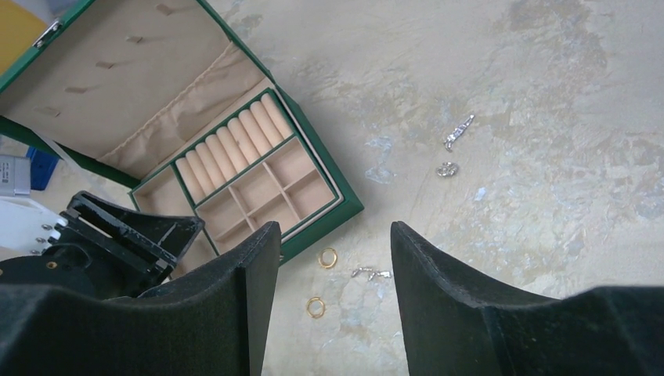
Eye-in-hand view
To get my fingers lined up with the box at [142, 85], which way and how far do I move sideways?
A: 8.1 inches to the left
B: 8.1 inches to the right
A: 8.1 inches to the left
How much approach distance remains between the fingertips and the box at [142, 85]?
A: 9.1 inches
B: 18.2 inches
A: 9.1 inches
